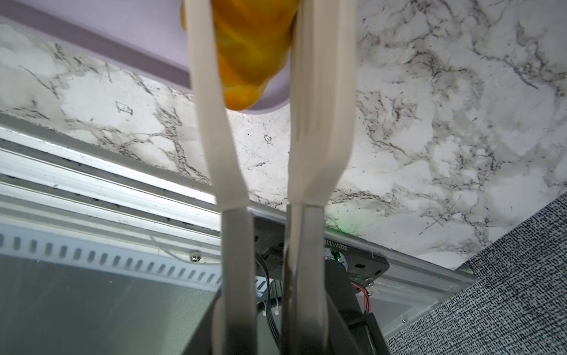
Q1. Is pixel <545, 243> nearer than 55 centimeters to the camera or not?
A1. yes

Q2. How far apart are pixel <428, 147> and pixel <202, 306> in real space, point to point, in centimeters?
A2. Approximately 30.3 centimeters.

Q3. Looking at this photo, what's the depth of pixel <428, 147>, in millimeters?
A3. Somewhere near 224 millimeters.

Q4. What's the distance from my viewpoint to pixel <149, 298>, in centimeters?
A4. Pixel <149, 298> sits about 28.4 centimeters away.

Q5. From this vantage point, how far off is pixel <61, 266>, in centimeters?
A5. It's about 22.8 centimeters away.

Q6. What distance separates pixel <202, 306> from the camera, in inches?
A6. Depth: 12.4 inches.

